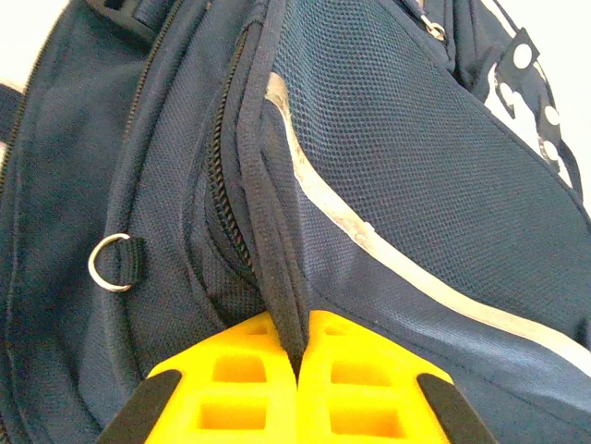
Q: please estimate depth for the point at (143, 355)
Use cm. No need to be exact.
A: approximately 10 cm
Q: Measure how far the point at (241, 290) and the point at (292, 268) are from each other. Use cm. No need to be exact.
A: approximately 2 cm
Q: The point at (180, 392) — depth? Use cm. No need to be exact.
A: approximately 6 cm
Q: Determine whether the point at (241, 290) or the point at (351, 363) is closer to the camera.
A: the point at (351, 363)
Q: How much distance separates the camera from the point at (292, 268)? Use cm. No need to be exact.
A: approximately 8 cm
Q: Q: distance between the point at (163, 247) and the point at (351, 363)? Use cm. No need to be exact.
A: approximately 6 cm
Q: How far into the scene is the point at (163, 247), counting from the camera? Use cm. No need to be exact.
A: approximately 10 cm
